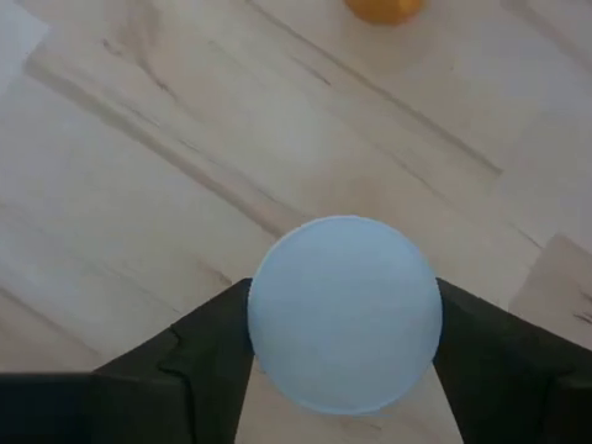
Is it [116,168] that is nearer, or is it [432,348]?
[432,348]

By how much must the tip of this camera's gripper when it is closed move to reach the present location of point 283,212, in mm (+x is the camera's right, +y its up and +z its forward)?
(-17, 23, 50)

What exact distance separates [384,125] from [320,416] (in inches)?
4.62

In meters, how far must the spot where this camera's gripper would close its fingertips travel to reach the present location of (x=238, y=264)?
0.060

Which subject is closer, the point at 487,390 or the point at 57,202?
the point at 487,390

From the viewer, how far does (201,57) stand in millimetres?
163

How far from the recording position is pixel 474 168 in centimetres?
15.9

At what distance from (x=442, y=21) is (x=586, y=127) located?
7.3 cm

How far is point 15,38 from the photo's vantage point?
6.46 inches

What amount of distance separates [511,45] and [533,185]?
5.9 cm

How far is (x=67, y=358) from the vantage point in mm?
156

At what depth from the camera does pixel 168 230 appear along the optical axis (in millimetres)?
159

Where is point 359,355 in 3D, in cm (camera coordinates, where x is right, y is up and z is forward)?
(1.4, -2.9, 8.7)

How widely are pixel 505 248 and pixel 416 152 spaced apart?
0.171 ft

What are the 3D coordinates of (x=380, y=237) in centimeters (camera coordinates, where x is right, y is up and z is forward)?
(1.9, -0.4, 9.1)

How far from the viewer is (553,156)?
15.9 cm

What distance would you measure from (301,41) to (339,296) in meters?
0.117

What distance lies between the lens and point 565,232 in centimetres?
15.7

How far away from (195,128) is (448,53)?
0.107 metres

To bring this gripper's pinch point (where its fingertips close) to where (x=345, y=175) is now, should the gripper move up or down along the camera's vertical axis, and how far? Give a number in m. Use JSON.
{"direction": "up", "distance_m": 0.038}

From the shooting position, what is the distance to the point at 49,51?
164 millimetres

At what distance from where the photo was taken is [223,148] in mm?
160

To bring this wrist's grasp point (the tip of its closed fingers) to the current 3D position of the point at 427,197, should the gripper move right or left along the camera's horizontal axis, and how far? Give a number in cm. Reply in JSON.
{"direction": "right", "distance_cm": 4.0}

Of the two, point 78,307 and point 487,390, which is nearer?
point 487,390

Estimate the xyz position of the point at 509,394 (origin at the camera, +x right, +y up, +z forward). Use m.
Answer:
(0.036, -0.029, 0.067)
